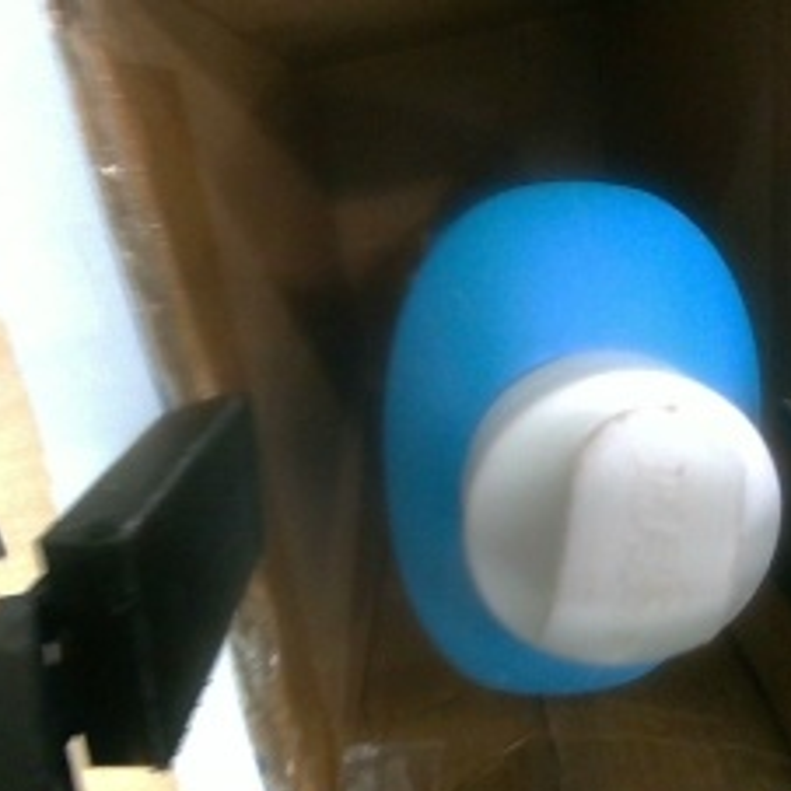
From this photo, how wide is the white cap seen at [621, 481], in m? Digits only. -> 0.030
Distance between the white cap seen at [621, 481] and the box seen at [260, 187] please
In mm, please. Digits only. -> 115
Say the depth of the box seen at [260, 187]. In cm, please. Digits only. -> 15.5
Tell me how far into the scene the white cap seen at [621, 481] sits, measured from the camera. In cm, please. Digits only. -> 6.8
